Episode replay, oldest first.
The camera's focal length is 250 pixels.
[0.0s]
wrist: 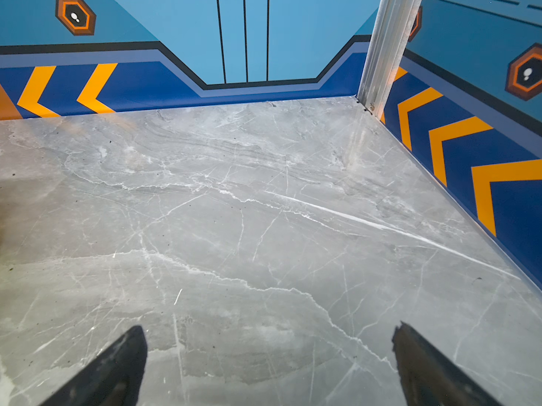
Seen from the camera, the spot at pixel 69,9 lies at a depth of 32.1 cm.
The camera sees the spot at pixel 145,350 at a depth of 9.7 cm.
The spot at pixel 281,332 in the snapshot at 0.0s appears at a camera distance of 17.3 cm.
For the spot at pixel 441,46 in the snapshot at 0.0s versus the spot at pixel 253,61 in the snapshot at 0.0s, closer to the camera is the spot at pixel 441,46 in the snapshot at 0.0s.
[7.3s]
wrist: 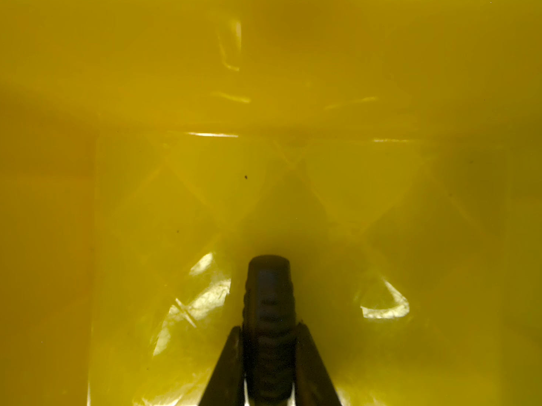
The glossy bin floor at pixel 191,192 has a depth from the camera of 9.7 cm.
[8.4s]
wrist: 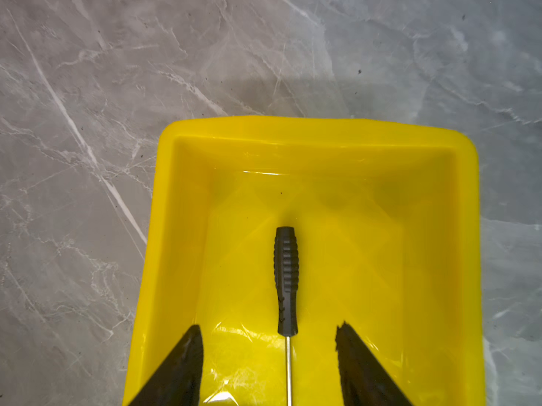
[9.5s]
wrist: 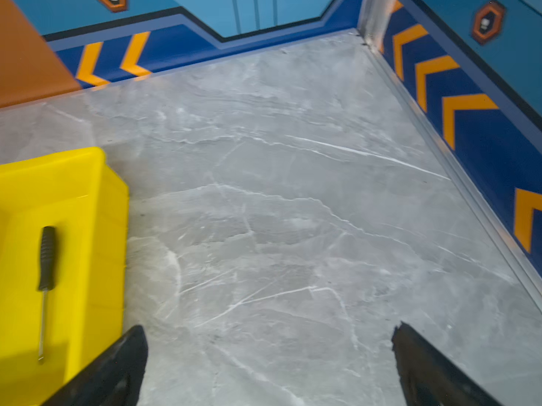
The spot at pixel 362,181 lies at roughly 33.2 cm from the camera.
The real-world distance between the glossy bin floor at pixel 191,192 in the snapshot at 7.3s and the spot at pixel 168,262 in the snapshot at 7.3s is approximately 2.8 cm.
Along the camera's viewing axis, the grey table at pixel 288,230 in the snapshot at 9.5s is 31.0 cm out.
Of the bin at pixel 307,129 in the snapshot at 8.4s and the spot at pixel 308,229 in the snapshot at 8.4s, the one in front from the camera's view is the bin at pixel 307,129 in the snapshot at 8.4s.
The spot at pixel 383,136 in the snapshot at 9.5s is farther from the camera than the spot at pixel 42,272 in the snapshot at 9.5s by 7.0 cm.
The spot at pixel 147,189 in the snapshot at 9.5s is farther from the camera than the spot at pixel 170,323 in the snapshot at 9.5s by 7.8 cm.
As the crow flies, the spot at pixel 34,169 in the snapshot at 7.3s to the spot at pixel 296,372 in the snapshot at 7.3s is 9.7 cm.
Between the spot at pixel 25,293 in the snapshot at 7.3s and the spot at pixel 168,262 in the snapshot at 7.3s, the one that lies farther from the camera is the spot at pixel 168,262 in the snapshot at 7.3s.
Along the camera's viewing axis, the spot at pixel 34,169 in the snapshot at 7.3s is 7.5 cm out.
